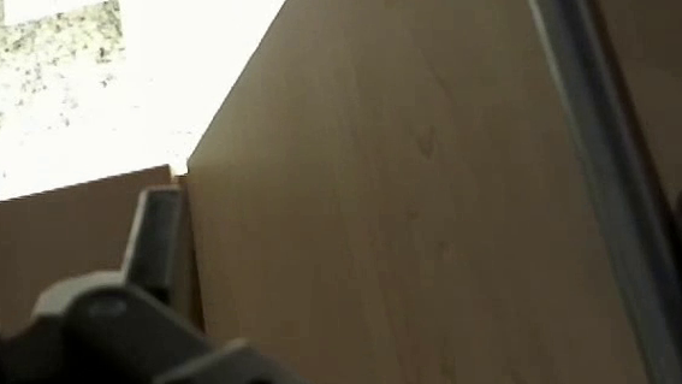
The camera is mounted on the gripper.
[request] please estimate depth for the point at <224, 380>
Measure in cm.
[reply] 9.4
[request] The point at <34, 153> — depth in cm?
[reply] 86.9
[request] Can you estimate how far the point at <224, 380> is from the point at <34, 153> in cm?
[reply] 83.3
